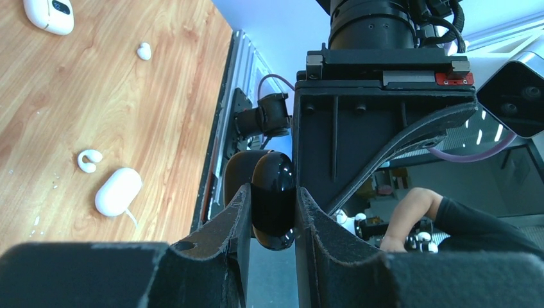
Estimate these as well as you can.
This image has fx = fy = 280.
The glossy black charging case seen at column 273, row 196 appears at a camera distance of 13.4 centimetres.
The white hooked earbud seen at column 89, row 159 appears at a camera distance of 33.2 centimetres.
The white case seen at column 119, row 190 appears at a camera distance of 34.0 centimetres.
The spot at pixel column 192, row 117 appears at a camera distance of 52.6 centimetres.
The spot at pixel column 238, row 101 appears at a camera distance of 67.5 centimetres.
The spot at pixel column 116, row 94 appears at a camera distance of 39.0 centimetres.
